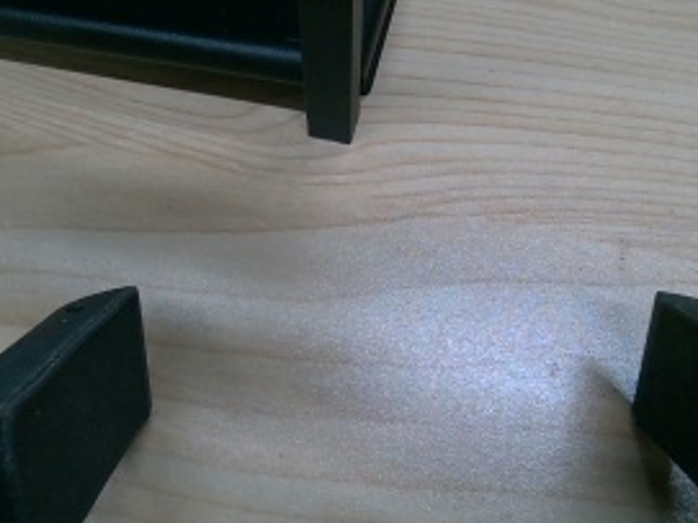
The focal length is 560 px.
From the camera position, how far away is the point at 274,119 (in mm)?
160

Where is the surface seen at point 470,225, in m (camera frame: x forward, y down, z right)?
(0.147, -0.009, 0.031)

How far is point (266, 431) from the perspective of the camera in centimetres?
12.8

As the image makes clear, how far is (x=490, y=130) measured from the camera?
0.518 ft

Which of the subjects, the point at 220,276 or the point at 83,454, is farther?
the point at 220,276

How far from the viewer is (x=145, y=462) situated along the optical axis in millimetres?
125

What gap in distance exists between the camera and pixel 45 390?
68 mm

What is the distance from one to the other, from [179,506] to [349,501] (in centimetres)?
3.8

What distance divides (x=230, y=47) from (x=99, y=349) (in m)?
0.092

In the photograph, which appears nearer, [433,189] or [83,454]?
[83,454]

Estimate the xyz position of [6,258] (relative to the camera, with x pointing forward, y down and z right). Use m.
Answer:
(0.144, -0.001, -0.090)

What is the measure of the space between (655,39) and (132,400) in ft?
0.574

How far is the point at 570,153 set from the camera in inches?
6.10

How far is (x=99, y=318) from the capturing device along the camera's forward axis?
8.2 centimetres

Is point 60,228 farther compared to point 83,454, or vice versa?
point 60,228

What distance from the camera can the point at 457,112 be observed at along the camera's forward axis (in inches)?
6.31

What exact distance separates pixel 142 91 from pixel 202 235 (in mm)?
52

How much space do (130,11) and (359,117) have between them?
0.220 ft

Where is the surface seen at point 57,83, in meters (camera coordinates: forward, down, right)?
(0.167, -0.053, -0.087)

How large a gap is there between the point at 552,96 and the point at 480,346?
0.255 feet

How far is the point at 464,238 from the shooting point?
0.145 meters
